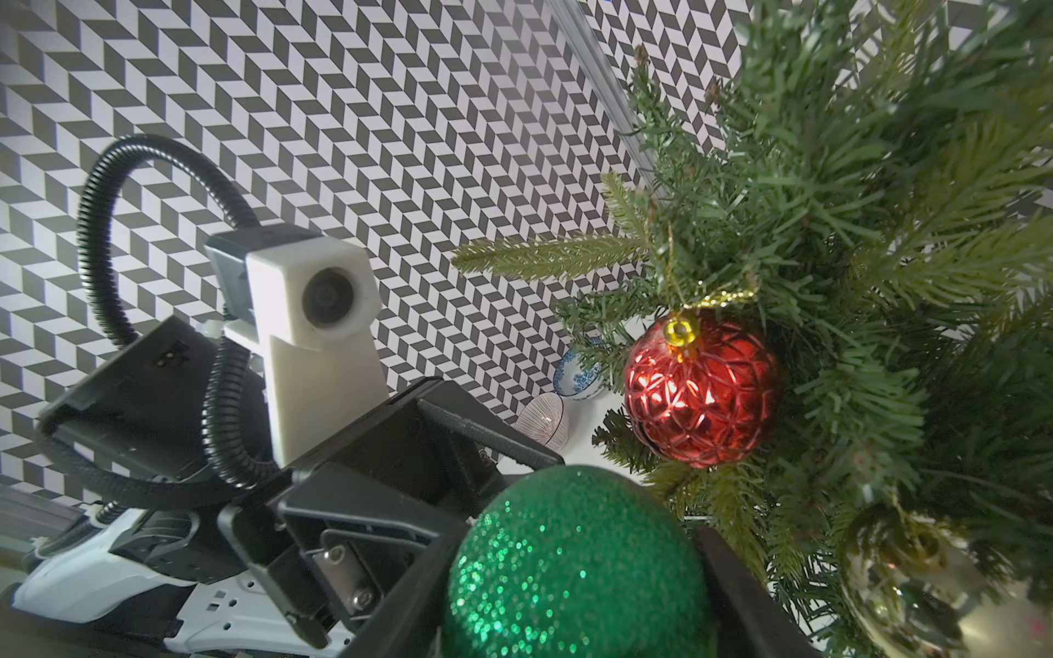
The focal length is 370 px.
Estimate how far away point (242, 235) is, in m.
0.133
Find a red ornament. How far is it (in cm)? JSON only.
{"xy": [700, 368], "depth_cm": 12.0}
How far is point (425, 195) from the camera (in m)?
0.608
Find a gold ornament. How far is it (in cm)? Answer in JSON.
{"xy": [930, 608], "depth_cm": 12.0}
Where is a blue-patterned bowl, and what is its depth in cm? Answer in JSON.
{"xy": [576, 385], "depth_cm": 68.8}
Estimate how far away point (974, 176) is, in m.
0.103
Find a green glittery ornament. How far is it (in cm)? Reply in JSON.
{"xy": [576, 574], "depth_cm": 6.8}
